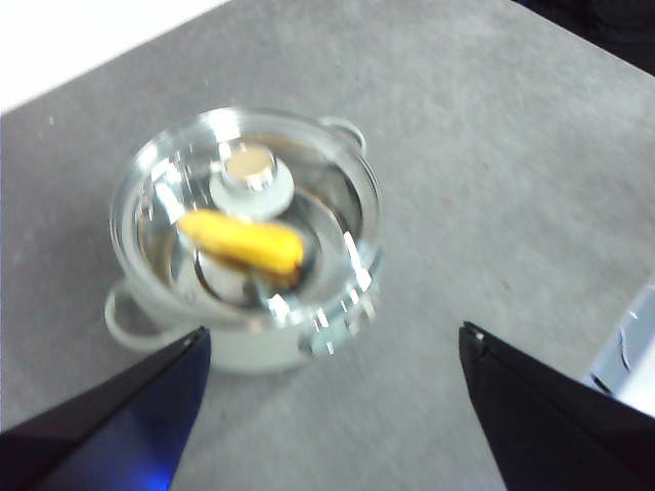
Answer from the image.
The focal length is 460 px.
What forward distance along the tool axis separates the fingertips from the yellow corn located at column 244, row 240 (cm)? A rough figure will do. 33 cm
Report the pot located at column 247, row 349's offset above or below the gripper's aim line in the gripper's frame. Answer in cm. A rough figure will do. 15 cm down
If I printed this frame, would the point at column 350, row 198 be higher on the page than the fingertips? yes
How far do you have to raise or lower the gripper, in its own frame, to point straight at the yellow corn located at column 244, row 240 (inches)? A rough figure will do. 4 in down
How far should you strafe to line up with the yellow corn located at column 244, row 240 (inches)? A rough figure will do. 4 in left
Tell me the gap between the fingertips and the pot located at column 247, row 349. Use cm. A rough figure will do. 29 cm
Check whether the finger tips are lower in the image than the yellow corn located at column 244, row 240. yes
